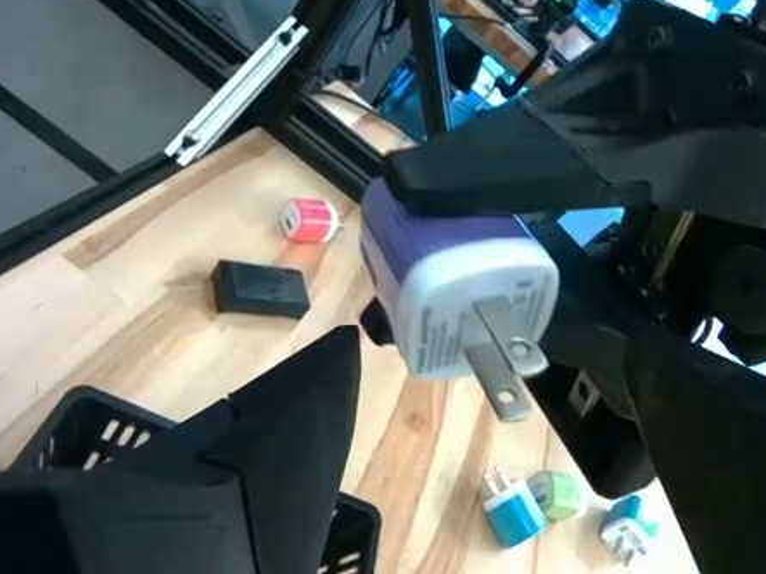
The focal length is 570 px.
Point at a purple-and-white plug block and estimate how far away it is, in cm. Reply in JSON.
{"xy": [464, 272], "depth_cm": 9.5}
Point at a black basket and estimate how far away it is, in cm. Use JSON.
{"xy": [95, 426], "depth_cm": 24.2}
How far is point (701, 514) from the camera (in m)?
0.082
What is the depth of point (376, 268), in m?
0.110
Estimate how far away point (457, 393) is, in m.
0.457
